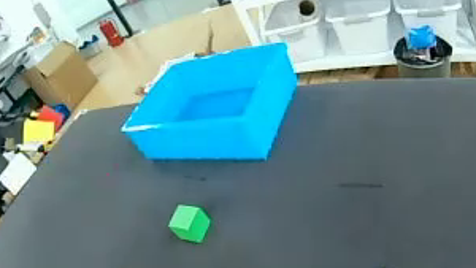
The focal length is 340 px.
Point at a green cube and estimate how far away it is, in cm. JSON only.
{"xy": [191, 221], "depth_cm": 35.4}
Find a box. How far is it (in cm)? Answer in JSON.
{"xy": [216, 107], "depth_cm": 54.0}
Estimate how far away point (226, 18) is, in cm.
299.2
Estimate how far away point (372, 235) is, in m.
0.294
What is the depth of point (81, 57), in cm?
308.3
